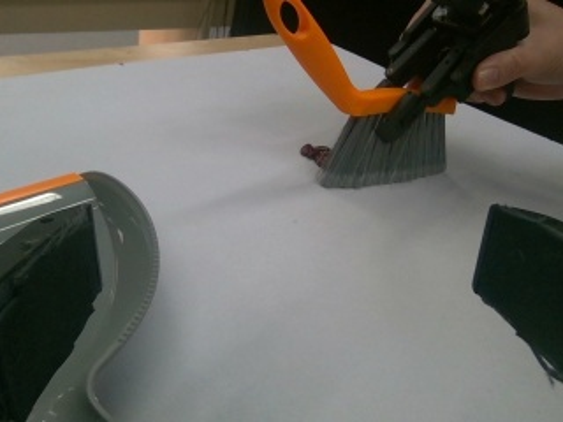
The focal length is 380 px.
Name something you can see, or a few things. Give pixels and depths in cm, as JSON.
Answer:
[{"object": "grey bristles", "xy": [387, 153], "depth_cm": 33.1}]

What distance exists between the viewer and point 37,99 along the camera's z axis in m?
0.31

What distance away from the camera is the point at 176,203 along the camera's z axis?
0.826 ft

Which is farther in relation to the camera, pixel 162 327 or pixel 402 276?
pixel 402 276

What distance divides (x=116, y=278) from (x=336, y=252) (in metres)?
0.14

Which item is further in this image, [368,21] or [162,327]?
[368,21]

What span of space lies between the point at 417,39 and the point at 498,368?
24.9 cm

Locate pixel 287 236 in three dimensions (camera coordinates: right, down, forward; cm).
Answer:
(0.3, 1.7, 25.5)

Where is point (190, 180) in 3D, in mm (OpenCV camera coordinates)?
(-67, -23, 276)

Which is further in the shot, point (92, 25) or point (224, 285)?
point (92, 25)

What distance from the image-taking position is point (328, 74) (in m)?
0.27

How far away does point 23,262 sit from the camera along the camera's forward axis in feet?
0.20

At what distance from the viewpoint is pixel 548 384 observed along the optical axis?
0.706ft

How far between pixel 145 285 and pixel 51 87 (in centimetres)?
27.3

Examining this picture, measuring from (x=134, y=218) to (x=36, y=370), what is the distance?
5.77 inches

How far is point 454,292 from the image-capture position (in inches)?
9.97

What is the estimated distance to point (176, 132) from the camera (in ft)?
1.06

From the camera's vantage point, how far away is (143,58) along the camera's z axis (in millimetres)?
477
